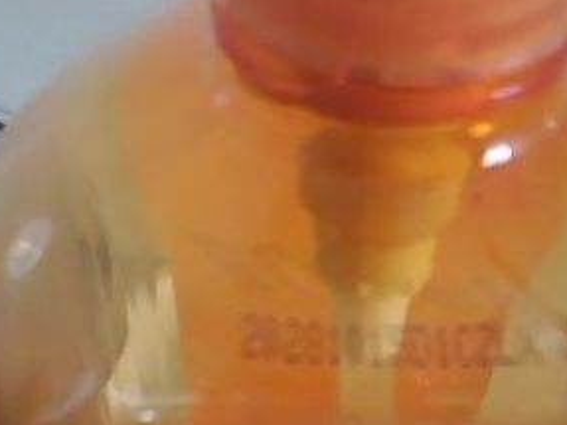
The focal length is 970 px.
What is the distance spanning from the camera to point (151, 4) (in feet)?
1.757

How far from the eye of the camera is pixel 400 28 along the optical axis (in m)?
0.470

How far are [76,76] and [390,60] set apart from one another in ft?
0.492

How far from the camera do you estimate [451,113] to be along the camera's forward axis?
444 mm

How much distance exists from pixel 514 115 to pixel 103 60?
0.665 ft

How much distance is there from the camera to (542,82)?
1.584 ft

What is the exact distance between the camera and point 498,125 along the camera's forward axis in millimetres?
450

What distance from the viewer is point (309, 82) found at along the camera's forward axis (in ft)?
1.451

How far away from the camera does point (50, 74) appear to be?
48.2cm

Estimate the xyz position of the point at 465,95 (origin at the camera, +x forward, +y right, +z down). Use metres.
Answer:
(0.458, 0.086, -0.055)

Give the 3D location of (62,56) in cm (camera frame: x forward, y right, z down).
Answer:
(49.4, -10.9, -7.7)

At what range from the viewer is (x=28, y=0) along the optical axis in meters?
0.536

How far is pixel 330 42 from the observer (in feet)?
1.511

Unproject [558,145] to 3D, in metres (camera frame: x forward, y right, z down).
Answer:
(0.443, 0.127, -0.031)
